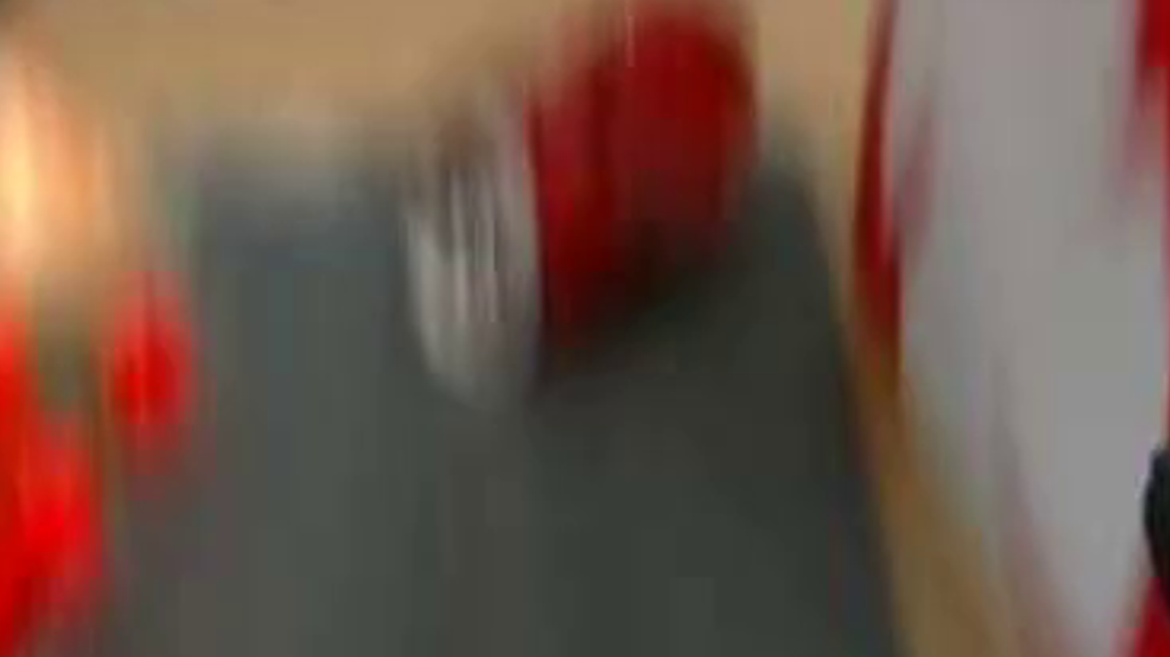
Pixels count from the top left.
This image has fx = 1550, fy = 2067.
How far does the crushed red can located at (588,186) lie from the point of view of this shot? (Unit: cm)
45.0 cm
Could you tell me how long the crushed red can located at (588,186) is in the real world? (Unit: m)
0.132 m
